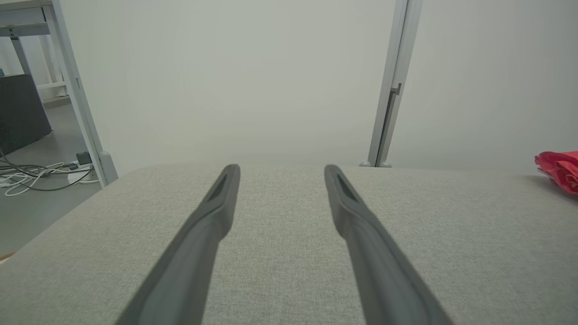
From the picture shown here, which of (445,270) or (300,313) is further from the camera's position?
(445,270)

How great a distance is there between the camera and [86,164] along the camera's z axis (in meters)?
1.244

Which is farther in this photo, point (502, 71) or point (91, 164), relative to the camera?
point (91, 164)

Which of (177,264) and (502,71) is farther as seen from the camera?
(502,71)

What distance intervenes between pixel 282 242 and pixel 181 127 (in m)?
0.669

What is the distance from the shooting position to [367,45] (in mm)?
632

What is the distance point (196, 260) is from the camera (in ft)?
0.209

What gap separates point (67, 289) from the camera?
21.5 centimetres

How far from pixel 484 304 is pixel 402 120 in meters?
0.606

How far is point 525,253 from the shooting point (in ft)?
0.818

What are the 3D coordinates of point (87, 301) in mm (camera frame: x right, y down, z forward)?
(-196, 145, 205)

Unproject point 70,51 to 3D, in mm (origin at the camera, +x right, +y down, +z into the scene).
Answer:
(-724, -342, 701)

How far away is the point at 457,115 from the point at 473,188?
1.361ft

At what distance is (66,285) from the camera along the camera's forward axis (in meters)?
0.220

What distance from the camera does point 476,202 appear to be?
1.133 feet

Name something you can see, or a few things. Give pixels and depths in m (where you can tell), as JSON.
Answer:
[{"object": "metal frame leg", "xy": [76, 95], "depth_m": 0.775}, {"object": "garment", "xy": [560, 164]}]

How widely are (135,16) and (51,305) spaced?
0.748 metres

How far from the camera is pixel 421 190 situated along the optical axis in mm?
378
